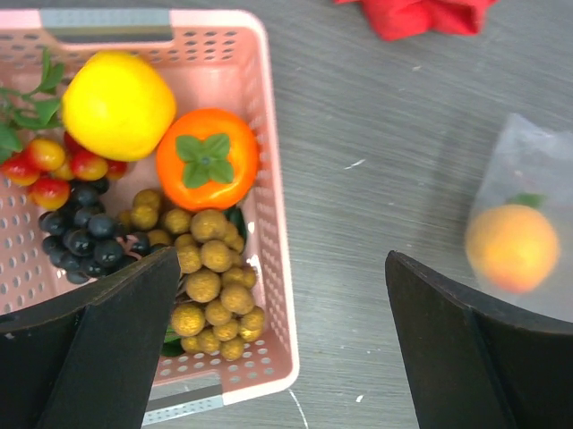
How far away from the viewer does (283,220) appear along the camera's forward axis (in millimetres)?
272

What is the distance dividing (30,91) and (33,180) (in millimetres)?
72

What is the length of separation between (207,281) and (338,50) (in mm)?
258

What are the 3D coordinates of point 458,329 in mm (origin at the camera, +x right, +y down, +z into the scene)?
(43, 28, 86)

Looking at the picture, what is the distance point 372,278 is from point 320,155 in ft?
0.485

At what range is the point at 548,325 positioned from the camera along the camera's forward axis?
0.228 ft

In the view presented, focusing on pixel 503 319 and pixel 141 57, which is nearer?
pixel 503 319

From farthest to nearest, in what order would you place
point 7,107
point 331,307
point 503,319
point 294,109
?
point 331,307 > point 294,109 > point 7,107 > point 503,319

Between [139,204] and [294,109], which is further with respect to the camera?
[294,109]

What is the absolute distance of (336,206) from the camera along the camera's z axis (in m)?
0.371

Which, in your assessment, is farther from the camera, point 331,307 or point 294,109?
point 331,307

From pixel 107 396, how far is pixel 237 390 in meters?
0.213

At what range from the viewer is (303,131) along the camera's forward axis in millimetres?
353

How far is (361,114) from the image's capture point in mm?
365

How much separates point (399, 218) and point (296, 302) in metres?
0.147

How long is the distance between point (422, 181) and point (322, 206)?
12.0 cm

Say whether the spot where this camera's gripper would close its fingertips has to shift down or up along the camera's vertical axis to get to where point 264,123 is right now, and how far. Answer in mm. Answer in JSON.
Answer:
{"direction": "up", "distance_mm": 88}

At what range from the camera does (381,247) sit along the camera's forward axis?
0.389 meters

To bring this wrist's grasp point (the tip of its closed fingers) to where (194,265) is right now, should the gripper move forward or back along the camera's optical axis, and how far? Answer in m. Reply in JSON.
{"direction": "forward", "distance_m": 0.116}

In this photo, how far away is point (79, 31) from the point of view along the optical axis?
0.231 metres

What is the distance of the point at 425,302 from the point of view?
10.6 cm

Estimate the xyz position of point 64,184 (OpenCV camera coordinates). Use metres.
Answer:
(-0.176, -0.025, 0.274)

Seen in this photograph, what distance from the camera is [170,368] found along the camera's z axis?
31.4 centimetres

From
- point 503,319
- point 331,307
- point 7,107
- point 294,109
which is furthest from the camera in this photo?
point 331,307

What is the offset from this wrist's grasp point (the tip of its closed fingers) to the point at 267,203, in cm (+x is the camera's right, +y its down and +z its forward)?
(-1.4, -2.8, 14.4)

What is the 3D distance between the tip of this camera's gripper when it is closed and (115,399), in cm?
7.8

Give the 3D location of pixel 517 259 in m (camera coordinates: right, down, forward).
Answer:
(0.214, 0.041, 0.322)
